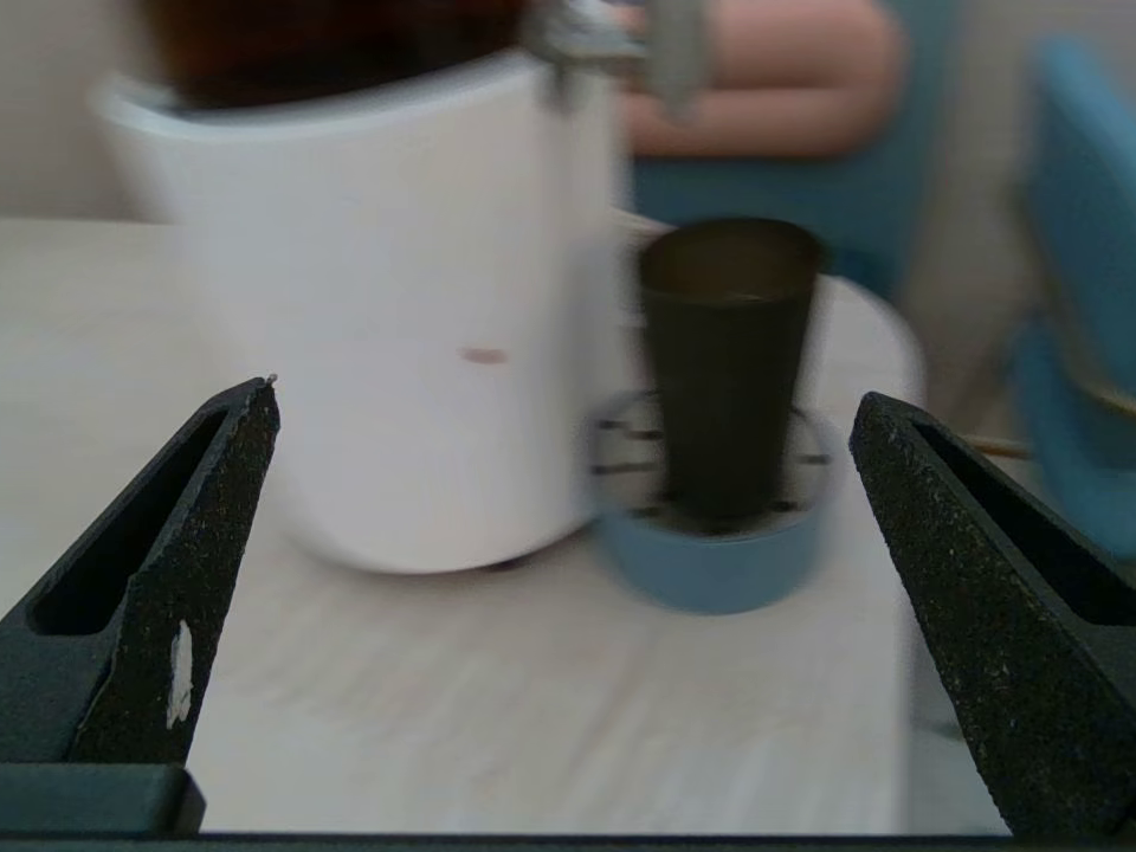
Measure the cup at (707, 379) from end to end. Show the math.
True size ≈ 13.5 cm
Opposite edges: (681, 509), (740, 218)
Size in the image = √((740 - 681)² + (509 - 218)²) = 297 px
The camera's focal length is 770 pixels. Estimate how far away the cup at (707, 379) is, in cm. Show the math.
Depth = focal length × true size / size in the image = 770 × 13.5 / 297 = 35.0 cm
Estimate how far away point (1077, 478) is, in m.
0.886
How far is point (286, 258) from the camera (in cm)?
30.4
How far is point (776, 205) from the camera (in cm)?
121.0
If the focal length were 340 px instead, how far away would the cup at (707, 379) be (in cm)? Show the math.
Depth = focal length × true size / size in the image = 340 × 13.5 / 297 = 15.5 cm
